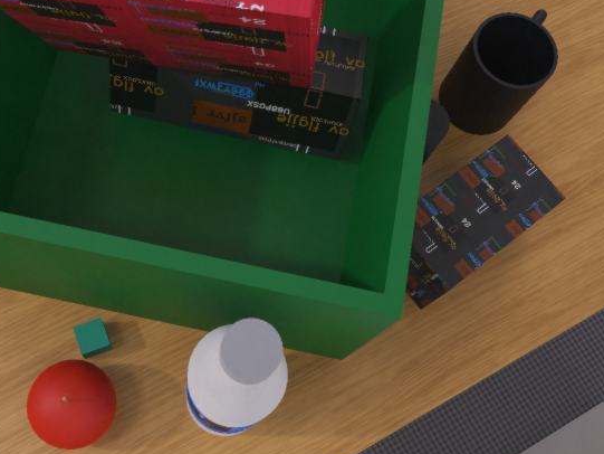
The distance separating the box at (475, 218) and the cube at (92, 338) is roughly 30.2 cm.
Taking depth into account, the surface at (12, 296) and the bottle at (236, 377) are 29.2 cm apart.
Along the camera's viewing axis, the cube at (92, 338) is 55.0 cm out.
The direct distance between the surface at (300, 192) and the mug at (509, 60) works out to 22.0 cm.
